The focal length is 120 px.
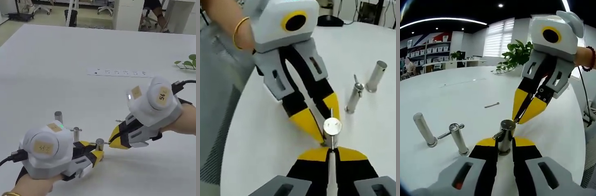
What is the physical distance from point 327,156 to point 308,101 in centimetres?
13.5

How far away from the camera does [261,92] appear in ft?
0.80

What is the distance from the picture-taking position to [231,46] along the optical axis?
0.834 feet

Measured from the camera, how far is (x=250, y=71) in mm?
308

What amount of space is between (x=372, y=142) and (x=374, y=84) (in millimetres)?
106

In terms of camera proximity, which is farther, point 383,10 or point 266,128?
point 383,10

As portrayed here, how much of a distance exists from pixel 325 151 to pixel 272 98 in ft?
0.52

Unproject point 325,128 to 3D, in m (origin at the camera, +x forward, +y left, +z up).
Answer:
(0.120, -0.027, -0.031)

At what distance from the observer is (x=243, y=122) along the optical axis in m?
0.21

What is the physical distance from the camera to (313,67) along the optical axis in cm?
15.2

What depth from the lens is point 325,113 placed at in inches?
5.90

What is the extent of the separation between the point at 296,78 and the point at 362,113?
14.7cm

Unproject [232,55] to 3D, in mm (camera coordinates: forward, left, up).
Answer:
(262, 167, 99)

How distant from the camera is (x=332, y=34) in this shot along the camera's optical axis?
350mm

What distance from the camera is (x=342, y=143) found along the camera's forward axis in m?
0.17

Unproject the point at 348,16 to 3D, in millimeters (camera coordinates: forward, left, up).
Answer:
(1506, -705, 1274)

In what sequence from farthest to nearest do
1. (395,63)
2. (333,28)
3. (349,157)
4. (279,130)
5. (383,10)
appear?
(383,10) → (333,28) → (395,63) → (279,130) → (349,157)

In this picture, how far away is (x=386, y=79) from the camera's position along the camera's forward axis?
222mm

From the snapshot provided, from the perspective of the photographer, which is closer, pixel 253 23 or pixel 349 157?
pixel 349 157

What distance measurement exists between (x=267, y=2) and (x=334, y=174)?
21.4cm

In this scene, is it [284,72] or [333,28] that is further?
[333,28]

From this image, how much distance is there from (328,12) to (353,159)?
3280mm

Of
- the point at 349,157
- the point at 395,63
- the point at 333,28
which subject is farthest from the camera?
the point at 333,28
